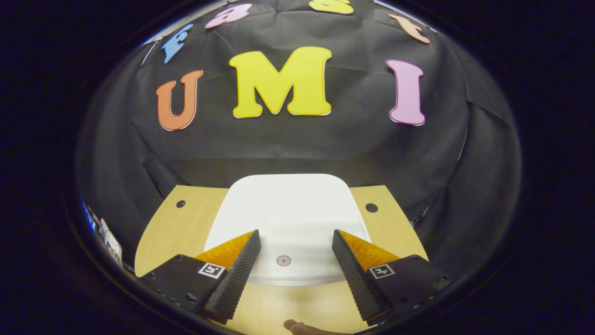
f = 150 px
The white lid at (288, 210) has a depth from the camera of 21 centimetres.
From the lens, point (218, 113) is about 47 centimetres away.
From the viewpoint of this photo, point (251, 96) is 44 centimetres away.
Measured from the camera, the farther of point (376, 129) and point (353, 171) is point (353, 171).
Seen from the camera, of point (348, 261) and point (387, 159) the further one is point (387, 159).
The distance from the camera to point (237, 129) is 52 centimetres.
